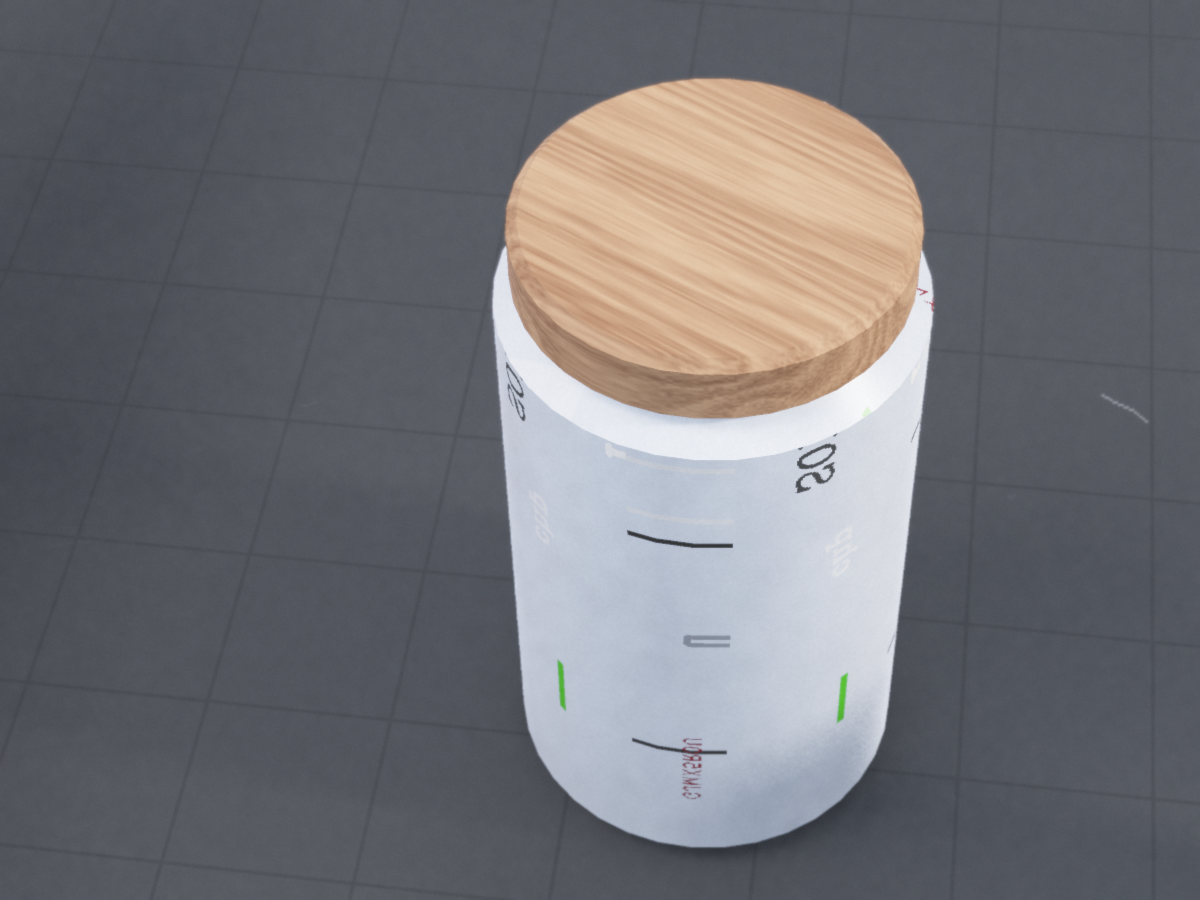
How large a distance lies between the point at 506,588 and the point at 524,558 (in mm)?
89

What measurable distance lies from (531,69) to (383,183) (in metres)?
0.058

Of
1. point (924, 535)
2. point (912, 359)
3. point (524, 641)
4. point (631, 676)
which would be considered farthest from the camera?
point (924, 535)

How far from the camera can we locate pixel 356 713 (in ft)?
1.800

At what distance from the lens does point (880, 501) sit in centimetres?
45.4

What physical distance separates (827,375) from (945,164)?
250mm

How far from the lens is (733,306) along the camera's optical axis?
41.8cm

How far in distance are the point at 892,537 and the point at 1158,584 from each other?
0.394ft

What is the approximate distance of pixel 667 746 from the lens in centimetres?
49.1

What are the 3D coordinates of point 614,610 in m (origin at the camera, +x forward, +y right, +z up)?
(0.463, 0.003, -0.030)

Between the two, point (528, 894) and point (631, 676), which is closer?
point (631, 676)

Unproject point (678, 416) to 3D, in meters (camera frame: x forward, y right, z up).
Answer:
(0.423, 0.013, 0.006)

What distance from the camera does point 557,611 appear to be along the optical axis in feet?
1.570

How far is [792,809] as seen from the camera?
51.4 centimetres

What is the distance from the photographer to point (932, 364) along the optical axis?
611 millimetres

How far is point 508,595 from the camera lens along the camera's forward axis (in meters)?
0.568

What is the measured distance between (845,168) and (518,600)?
0.387 ft

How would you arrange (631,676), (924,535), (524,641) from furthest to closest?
1. (924,535)
2. (524,641)
3. (631,676)

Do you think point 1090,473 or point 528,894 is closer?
point 528,894

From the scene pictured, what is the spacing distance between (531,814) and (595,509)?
0.364 feet

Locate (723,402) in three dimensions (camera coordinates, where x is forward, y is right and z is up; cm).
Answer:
(41.7, 2.0, 0.8)

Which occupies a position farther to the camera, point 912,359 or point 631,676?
point 631,676

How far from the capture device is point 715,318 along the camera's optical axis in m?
0.417
